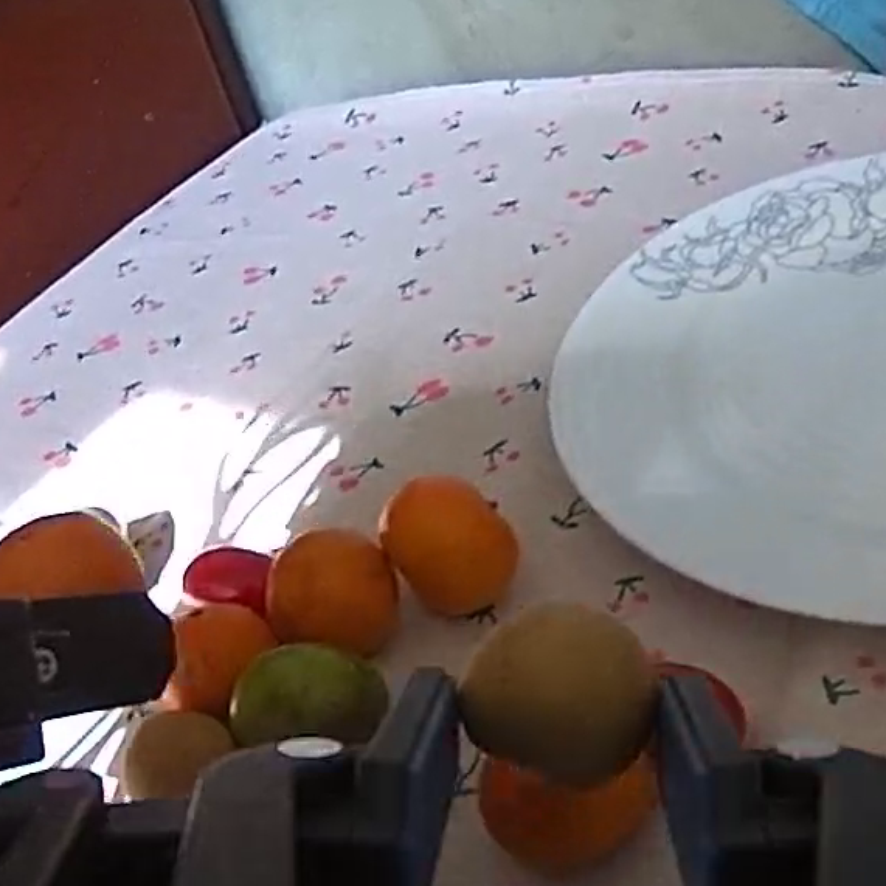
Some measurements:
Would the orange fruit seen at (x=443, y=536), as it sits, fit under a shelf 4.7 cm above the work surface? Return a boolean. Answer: True
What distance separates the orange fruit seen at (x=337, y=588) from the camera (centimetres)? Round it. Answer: About 25 cm.
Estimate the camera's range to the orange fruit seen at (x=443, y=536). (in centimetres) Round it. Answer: About 26 cm.
